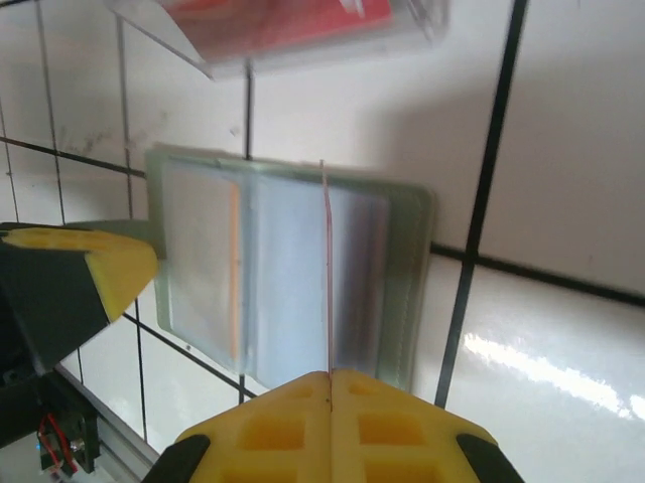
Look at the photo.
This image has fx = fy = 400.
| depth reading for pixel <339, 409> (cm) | 7.1 |
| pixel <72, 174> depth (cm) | 27.7 |
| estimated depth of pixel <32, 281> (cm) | 16.2 |
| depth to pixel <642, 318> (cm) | 10.0 |
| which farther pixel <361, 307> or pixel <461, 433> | pixel <361, 307> |
